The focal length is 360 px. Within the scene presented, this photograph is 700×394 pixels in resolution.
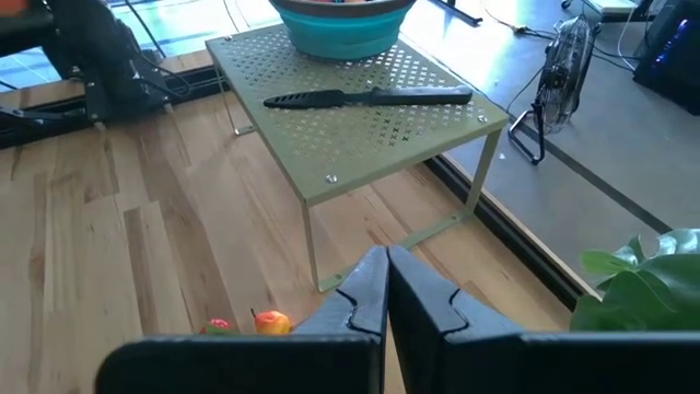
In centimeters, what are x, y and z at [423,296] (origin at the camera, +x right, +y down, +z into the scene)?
(1.3, 2.0, 7.1)

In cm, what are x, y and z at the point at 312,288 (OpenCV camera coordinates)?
(-5.0, 10.2, 39.3)

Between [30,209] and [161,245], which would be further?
[30,209]

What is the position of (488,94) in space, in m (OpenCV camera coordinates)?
(0.815, -0.632, 2.188)

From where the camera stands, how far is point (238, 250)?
1.397 feet

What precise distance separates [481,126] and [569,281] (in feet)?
0.677

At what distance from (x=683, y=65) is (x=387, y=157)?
2830 mm

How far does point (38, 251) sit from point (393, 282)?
51.4 cm

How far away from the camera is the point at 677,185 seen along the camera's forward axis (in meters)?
1.735

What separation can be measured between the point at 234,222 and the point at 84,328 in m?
0.186

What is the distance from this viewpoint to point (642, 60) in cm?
237.4

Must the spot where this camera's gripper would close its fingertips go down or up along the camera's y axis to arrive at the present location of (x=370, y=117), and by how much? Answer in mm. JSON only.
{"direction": "up", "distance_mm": 98}

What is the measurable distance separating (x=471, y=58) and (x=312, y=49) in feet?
7.885

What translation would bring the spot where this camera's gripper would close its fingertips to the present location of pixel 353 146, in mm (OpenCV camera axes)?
(-14, -65, 220)

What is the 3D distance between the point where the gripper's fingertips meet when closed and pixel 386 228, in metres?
0.345

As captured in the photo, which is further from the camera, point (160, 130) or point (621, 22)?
point (621, 22)

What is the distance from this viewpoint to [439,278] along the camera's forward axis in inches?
3.15

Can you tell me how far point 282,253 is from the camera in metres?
0.423

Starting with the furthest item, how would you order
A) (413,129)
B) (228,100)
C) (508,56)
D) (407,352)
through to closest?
(508,56) > (228,100) > (413,129) > (407,352)

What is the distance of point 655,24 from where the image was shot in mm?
2345

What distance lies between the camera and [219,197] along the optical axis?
18.99 inches

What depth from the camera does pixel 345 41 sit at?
1.281ft

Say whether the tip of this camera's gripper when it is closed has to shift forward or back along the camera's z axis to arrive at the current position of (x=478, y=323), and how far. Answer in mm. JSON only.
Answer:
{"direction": "back", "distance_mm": 49}

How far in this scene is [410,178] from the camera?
1.682 ft

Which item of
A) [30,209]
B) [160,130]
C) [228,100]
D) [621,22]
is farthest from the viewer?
[621,22]

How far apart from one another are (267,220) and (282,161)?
0.164m
